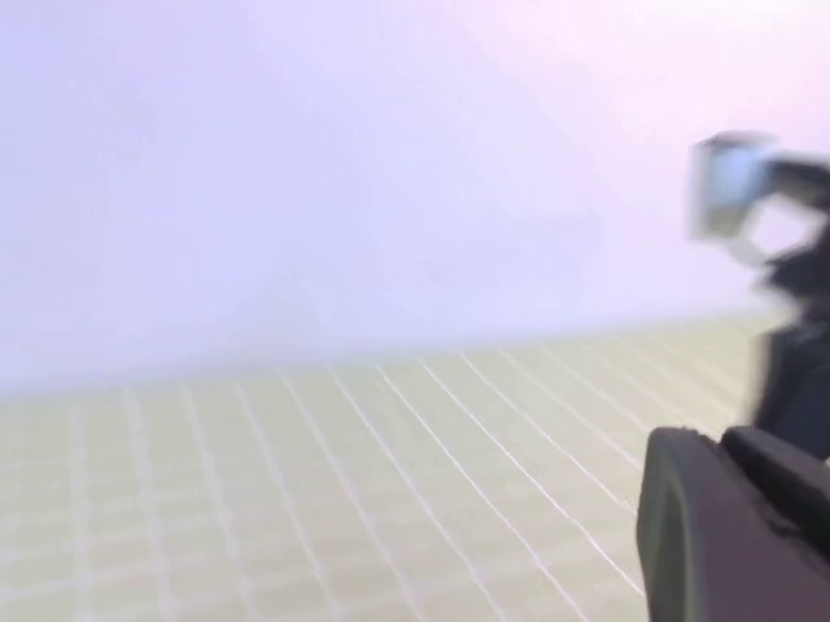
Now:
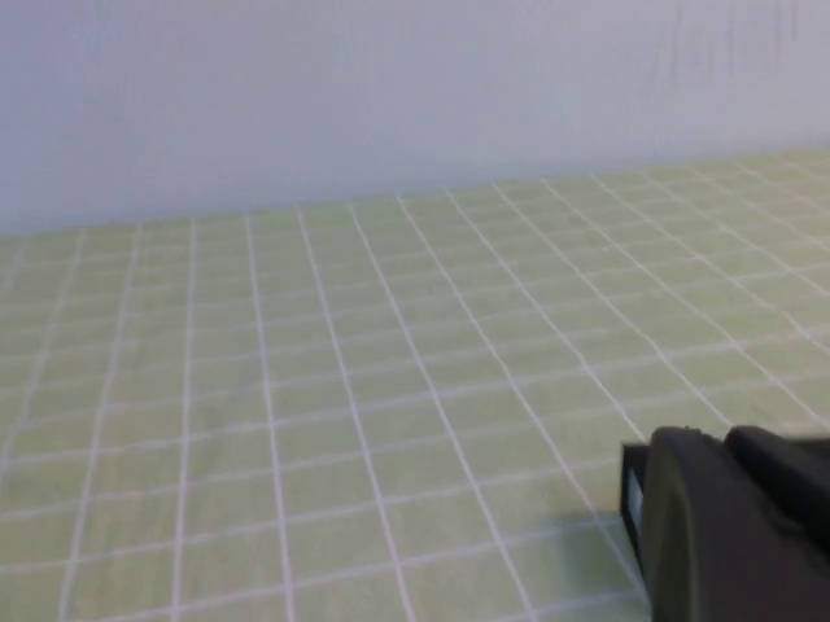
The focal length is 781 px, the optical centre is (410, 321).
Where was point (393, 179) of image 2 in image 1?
[242, 358]
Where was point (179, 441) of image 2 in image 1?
out of view
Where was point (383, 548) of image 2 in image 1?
out of view
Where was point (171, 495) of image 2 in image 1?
out of view
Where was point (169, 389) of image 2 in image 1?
out of view
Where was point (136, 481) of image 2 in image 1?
out of view
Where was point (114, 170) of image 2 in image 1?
out of view
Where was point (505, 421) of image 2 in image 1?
out of view
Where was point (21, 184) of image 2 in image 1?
out of view
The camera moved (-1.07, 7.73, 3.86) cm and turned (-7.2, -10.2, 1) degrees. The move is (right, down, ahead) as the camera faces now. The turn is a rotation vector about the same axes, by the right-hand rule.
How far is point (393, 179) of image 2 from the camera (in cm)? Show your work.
Same point in image 1: (242, 358)
Lens distortion: small
With the camera's turn undone = (242, 358) rotated by (7.2, 10.2, -1) degrees = (383, 261)
Disparity in y = 261 - 179 = 82 px
Pixels from centre = 261 - 321 = -60 px
Depth = (focal length * move down - pixels from centre * move ahead) / disparity = (781 * 7.73 - (-60) * 3.86) / 82 = (6037.13 - (-231.6)) / 82 = 6268.73 / 82 = 76.4 cm
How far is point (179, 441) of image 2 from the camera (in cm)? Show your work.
Same point in image 1: out of view, so can't triangulate
Estimated depth: about 44.9 cm
